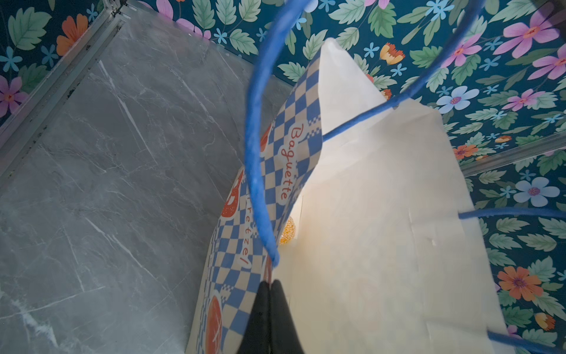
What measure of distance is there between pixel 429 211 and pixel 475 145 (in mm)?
722

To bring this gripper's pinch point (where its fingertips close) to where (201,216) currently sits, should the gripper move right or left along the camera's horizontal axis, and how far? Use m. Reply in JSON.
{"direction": "left", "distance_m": 0.119}

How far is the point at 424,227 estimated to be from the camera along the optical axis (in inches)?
7.08

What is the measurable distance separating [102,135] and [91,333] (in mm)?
255

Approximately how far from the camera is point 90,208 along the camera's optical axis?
27.6 cm

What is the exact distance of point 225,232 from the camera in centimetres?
17.6

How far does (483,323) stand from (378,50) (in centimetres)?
50.8

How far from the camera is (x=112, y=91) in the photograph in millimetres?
339

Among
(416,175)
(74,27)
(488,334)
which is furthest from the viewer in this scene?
(74,27)

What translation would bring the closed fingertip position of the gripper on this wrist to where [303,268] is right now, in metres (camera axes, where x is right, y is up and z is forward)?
(0.049, -0.080, 0.216)

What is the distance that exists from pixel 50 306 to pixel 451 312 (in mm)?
408

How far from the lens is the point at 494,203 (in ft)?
2.423

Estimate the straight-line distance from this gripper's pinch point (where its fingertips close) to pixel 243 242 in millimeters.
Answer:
50

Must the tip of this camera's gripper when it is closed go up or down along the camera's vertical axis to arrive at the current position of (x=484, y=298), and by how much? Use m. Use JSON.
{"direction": "down", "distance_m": 0.026}

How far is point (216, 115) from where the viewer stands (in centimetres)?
41.1

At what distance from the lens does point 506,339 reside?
126 mm

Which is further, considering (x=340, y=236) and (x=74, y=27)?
(x=74, y=27)

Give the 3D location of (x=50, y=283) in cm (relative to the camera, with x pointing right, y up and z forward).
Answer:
(-26.8, -11.9, 23.7)

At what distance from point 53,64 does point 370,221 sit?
577 mm

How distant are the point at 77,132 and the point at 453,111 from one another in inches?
34.00

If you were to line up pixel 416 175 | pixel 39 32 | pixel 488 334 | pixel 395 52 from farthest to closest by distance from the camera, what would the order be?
1. pixel 395 52
2. pixel 39 32
3. pixel 416 175
4. pixel 488 334

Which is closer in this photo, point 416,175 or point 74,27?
point 416,175

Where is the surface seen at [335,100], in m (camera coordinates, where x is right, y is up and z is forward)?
(0.060, 0.069, 0.185)

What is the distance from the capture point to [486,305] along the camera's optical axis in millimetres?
133

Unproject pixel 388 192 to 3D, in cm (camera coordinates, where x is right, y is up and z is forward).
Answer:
(12.9, -1.4, 21.9)

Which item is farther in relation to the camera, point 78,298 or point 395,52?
point 395,52

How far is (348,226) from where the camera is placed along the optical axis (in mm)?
259
